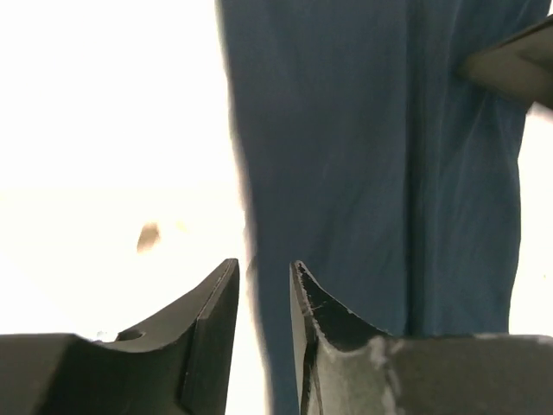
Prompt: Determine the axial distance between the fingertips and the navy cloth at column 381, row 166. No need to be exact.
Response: 4 inches

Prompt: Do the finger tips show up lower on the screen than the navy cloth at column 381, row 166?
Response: yep

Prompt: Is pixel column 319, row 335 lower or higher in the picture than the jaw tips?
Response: lower

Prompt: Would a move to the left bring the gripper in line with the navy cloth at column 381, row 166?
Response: nope

